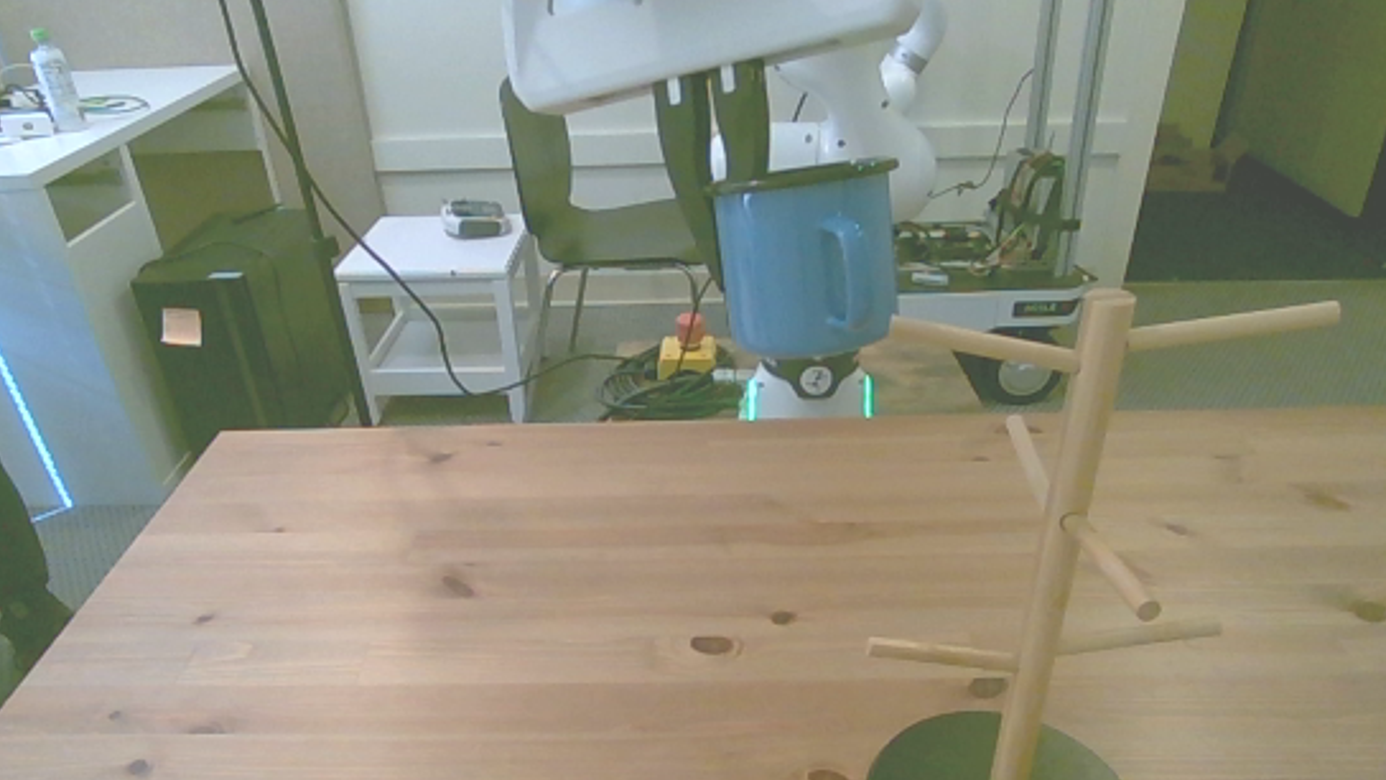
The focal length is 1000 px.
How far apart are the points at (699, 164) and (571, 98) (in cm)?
7.4
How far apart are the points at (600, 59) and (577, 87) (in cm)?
1.8
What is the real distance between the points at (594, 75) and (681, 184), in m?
0.07
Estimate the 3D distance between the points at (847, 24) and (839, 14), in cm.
0.5
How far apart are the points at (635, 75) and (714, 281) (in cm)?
10.2
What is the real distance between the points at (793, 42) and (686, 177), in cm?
7.7
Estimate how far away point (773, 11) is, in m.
0.43
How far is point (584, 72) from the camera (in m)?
0.48
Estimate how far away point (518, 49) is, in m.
0.49
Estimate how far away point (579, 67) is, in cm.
48.1
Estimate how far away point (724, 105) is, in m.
0.46
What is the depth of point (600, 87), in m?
0.48
